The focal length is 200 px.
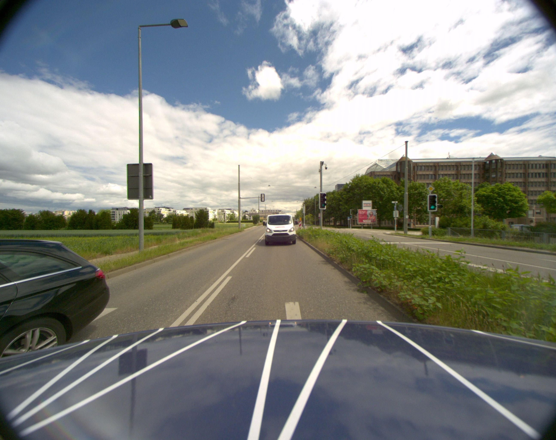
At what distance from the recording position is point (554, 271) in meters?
6.04

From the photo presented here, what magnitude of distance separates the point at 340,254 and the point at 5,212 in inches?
3126

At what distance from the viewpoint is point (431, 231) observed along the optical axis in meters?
22.7

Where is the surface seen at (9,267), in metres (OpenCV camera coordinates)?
(-2.68, 0.45, 1.95)

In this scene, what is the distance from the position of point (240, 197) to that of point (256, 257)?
81.7 feet

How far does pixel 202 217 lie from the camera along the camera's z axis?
44.4 meters

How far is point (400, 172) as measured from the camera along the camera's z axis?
66.2 meters

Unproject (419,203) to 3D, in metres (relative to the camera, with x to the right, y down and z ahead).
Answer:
(28.67, -3.88, 39.96)

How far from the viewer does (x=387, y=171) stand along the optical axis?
6743 centimetres

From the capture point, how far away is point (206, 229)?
3674 centimetres

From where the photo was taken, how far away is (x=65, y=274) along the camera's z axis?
96.6 inches

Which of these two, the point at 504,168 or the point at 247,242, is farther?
the point at 504,168

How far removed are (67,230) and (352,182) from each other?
6624 centimetres

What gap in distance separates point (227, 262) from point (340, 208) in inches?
2138

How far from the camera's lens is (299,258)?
27.6 feet

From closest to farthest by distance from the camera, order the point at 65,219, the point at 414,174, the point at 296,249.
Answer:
the point at 296,249, the point at 65,219, the point at 414,174

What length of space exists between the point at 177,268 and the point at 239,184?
26874 mm

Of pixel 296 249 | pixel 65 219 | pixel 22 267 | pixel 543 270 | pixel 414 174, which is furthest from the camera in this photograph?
pixel 414 174

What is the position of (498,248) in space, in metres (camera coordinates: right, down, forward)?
(11.35, 1.36, 10.09)

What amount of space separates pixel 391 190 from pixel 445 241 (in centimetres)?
3458

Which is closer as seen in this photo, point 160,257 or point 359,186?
point 160,257

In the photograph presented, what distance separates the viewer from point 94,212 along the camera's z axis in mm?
46832

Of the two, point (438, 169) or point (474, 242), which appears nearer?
point (474, 242)
